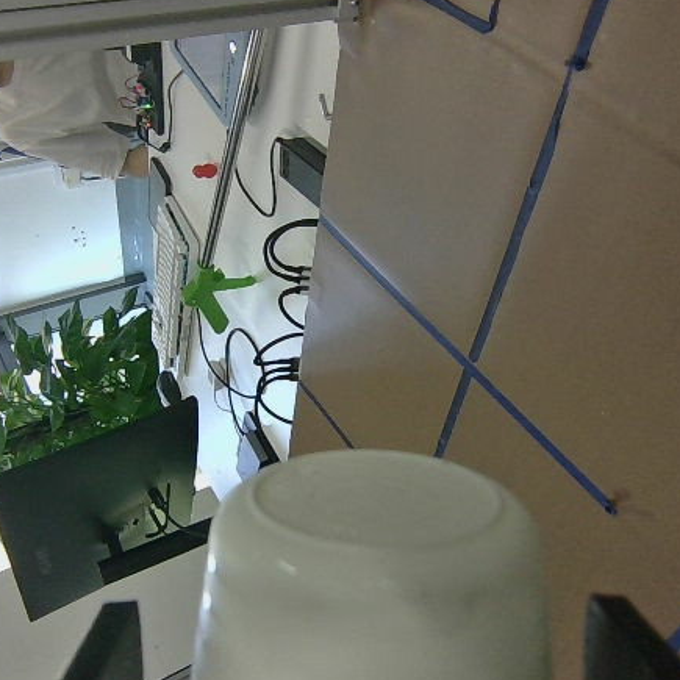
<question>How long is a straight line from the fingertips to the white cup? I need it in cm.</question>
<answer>About 4.9 cm.</answer>
